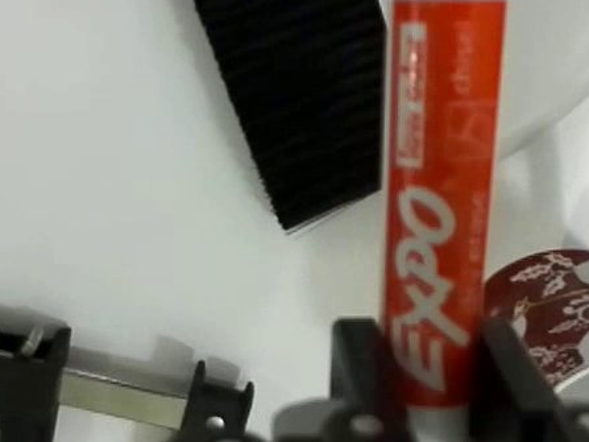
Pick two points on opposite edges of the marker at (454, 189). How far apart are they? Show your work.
Physical size: about 1.6 cm
Opposite edges: (386, 185), (492, 192)
Size in the image = sqrt((492 - 386)^2 + (192 - 185)^2) = 106 px
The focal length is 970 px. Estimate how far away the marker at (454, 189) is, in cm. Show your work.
Depth = focal length * physical size / size in the image = 970 * 1.6 / 106 = 14.6 cm
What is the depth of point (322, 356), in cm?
42.6
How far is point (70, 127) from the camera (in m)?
0.381
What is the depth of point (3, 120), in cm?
37.9
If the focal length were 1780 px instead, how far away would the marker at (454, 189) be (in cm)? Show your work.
Depth = focal length * physical size / size in the image = 1780 * 1.6 / 106 = 26.9 cm
